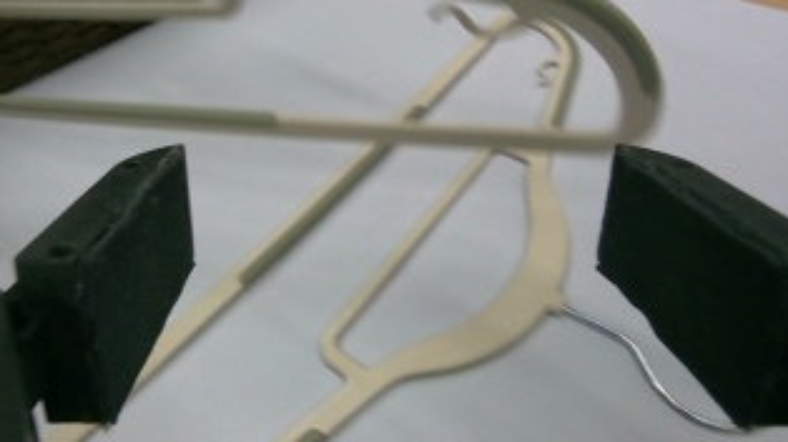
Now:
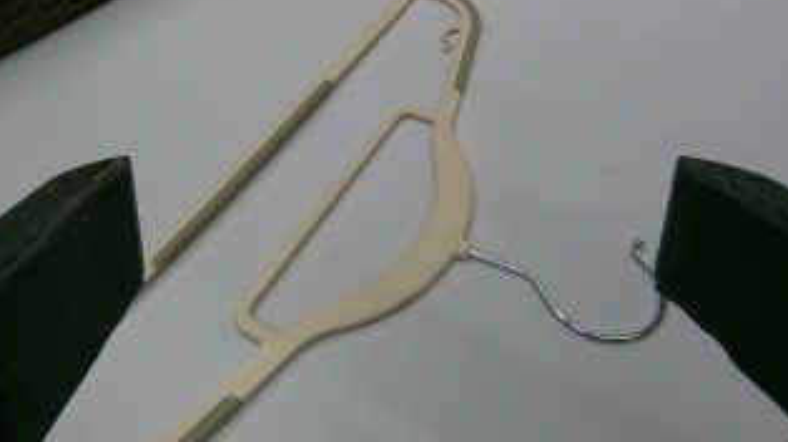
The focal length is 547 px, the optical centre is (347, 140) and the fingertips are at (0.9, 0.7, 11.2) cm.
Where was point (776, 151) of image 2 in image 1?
out of view
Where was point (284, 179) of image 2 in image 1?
[372, 206]
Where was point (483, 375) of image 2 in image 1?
out of view
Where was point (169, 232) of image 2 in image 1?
[256, 248]
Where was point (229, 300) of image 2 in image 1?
[314, 327]
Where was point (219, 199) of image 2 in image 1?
[307, 220]
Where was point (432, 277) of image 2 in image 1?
[524, 330]
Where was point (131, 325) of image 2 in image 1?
[218, 339]
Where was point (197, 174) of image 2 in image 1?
[283, 190]
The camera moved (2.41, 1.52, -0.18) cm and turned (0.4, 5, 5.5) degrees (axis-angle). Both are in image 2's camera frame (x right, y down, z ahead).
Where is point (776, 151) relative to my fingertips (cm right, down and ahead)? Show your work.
Match in image 1: out of view, so can't triangulate
Estimated depth ~ 25.5 cm
Right of the camera ~ 20.2 cm
Down from the camera ~ 0.6 cm
From the fingertips = (right, down, depth) - fingertips = (20.2, 0.6, 25.5) - (0.9, 0.7, 11.2) = (19.3, -0.1, 14.3) cm
Would closing now pinch that exact spot? no
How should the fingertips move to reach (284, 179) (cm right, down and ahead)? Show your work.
Match in image 1: (372, 206)
Lens distortion: small
Without the rotation = (372, 206) rotated by (-0.4, -5, -5.5) degrees = (331, 209)
Parallax in x = 331 - 284 = 47 px
Pixels from centre = 331 - 347 = -16 px
Depth = (focal length * move right - pixels from centre * move ahead) / parallax = (547 * 2.41 - (-16) * (-0.18)) / 47 = (1318.27 - 2.88) / 47 = 1315.39 / 47 = 28.0 cm
Right of the camera = (x - centre x) * depth / focal length = (284 - 347) * 28.0 / 547 = -3.2 cm
Down from the camera = (y - centre y) * depth / focal length = (179 - 140) * 28.0 / 547 = 2.0 cm
From the fingertips = (right, down, depth) - fingertips = (-3.2, 2.0, 28.0) - (0.9, 0.7, 11.2) = (-4.1, 1.3, 16.8) cm
Would closing now pinch that exact spot? no
